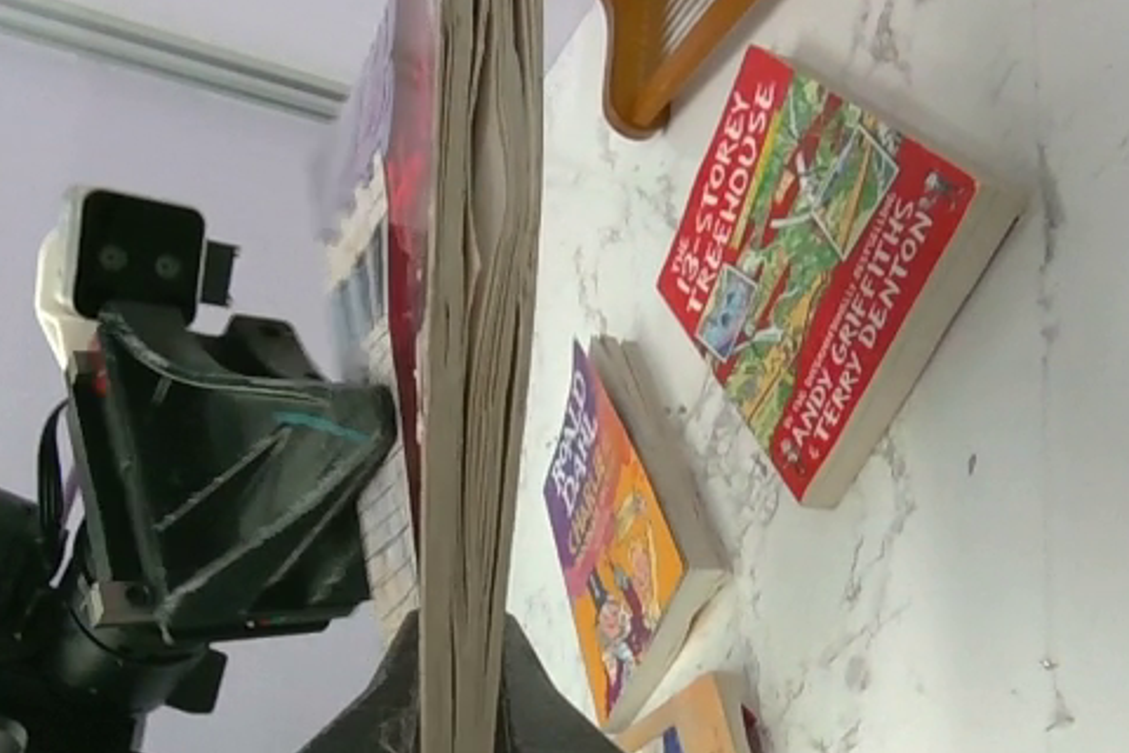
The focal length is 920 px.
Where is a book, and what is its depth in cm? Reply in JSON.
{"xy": [836, 243], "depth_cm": 35.4}
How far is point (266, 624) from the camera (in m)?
0.244
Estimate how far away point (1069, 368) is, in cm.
27.0
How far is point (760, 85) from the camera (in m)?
0.423
